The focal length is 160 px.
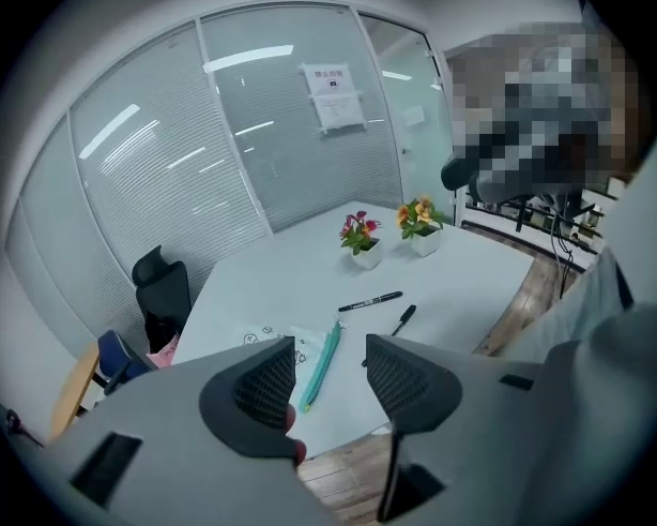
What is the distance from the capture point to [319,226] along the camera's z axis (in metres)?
0.84

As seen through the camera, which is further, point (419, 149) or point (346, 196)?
point (419, 149)

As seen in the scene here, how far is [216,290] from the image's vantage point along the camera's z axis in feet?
1.97

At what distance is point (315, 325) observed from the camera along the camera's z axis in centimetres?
33.7

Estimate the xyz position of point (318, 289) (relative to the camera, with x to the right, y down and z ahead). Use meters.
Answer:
(-0.027, 0.072, 0.429)

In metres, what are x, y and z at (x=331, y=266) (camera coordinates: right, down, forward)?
(0.008, 0.010, 0.502)

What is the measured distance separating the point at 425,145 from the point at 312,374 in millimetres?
2145

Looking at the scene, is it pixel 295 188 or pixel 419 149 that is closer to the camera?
pixel 295 188

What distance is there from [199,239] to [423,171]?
2125 mm

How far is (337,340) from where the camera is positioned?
0.28 meters

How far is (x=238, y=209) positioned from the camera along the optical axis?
86.1 cm

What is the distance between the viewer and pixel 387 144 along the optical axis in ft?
3.29

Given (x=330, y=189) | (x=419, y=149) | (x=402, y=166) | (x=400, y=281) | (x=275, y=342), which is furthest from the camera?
(x=419, y=149)

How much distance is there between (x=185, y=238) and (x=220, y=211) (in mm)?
285

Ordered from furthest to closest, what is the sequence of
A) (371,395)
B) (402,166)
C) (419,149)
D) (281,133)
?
(419,149) > (402,166) > (281,133) > (371,395)

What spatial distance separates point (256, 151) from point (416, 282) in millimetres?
1010

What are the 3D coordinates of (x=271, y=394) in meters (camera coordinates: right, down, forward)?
(-0.028, 0.064, 0.064)

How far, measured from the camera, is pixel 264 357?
0.07m

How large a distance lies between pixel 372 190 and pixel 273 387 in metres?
1.27

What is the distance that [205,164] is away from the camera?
27.18 inches

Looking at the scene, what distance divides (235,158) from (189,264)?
71.2cm

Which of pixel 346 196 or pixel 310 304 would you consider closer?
pixel 310 304

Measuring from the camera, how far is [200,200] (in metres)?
0.76
